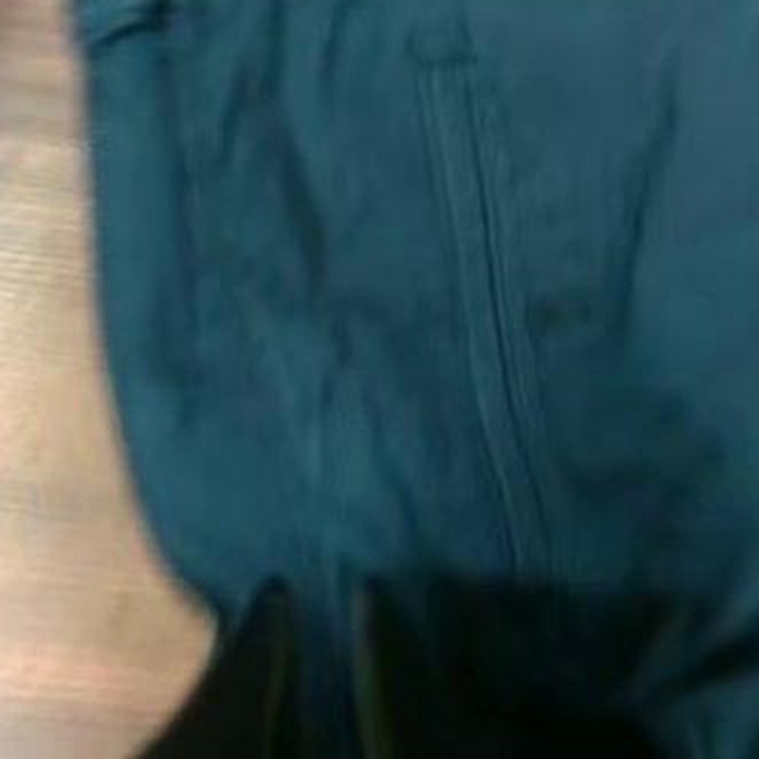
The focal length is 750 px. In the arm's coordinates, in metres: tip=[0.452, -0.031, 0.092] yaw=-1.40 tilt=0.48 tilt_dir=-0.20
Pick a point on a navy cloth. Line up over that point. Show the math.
Navy cloth: pixel (583, 205)
Where the gripper would land: (255, 474)
Gap right in the image ≈ 0.090 m
Gap up in the image ≈ 0.073 m
Image right, in the arm's axes = (cos(yaw), sin(yaw)) = (cos(-1.40), sin(-1.40)) = (0.170, -0.985)
Image up, in the arm's axes = (-sin(yaw), cos(yaw)) = (0.985, 0.170)
Move = gap right * image right + gap up * image up = 0.090 * (0.170, -0.985) + 0.073 * (0.985, 0.170) = (0.087, -0.076) m
Goal = tip + move = (0.452, -0.031) + (0.087, -0.076) = (0.539, -0.107) m
Length of the move = sqrt(0.087^2 + (-0.076)^2) = 0.116 m
Already lined up (within 0.02 m)? 0.116 >= 0.02, so no
